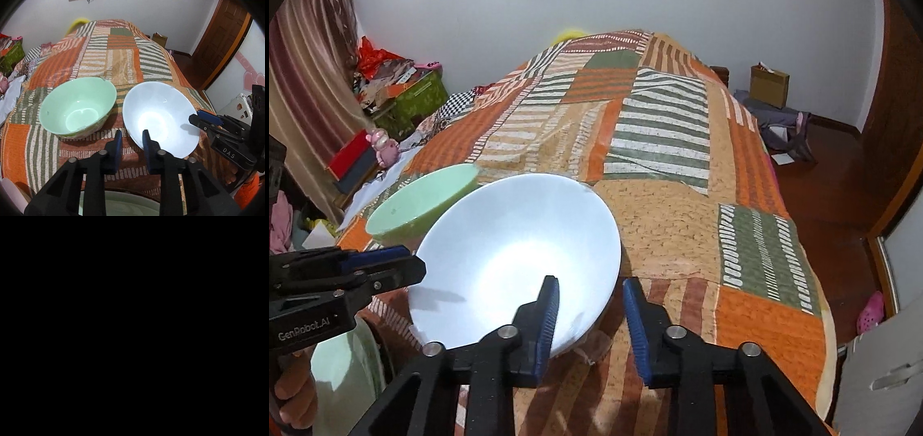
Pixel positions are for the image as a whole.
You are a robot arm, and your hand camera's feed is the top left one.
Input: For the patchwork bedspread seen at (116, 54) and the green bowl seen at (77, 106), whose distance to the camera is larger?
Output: patchwork bedspread
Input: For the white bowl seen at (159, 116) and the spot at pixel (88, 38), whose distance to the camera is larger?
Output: spot at pixel (88, 38)
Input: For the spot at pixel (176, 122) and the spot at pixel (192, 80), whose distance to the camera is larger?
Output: spot at pixel (192, 80)
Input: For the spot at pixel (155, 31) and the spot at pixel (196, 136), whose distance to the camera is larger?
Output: spot at pixel (155, 31)
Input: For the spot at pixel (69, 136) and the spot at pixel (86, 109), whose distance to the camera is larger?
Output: spot at pixel (86, 109)
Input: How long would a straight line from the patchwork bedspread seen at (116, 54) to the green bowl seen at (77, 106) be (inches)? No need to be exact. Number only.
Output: 9
